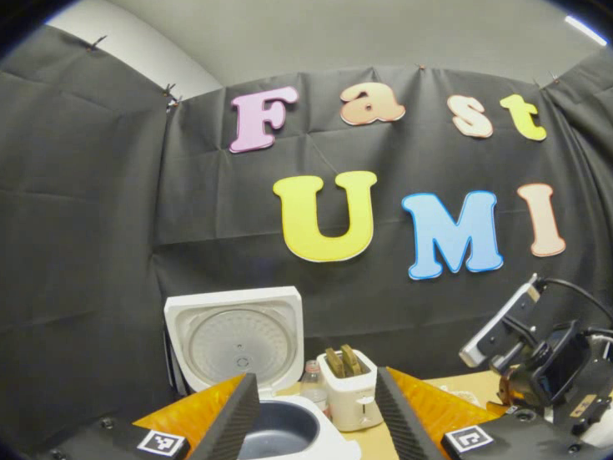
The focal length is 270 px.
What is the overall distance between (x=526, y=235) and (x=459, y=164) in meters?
0.384

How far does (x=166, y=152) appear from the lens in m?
1.011

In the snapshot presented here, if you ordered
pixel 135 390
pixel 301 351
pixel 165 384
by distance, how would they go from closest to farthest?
pixel 301 351 < pixel 135 390 < pixel 165 384

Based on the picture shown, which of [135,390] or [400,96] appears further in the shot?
[400,96]

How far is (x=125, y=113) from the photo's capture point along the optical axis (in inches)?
31.88

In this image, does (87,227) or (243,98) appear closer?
(87,227)

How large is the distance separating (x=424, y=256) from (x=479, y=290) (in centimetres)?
23.9

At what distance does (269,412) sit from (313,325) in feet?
1.336

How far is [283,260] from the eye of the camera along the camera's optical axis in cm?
87.9

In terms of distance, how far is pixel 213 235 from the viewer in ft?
3.026

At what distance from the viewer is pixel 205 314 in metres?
0.405

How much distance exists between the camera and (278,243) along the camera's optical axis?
35.13 inches

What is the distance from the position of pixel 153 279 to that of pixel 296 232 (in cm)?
58.2

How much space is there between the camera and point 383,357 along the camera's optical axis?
2.507ft

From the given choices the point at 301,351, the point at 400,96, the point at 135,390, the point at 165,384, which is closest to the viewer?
the point at 301,351

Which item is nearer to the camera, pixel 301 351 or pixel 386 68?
pixel 301 351

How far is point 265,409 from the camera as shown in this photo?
1.428ft

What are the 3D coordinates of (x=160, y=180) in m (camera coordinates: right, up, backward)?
(-0.610, 0.247, -0.984)

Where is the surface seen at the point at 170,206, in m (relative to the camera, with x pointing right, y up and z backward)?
(-0.538, 0.115, -0.957)

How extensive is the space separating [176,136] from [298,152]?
57.8 cm

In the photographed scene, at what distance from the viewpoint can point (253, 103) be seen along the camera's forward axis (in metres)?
1.010

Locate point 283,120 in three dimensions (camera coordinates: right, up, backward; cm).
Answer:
(-9.1, 49.7, -98.0)

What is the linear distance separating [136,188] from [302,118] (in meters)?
0.713
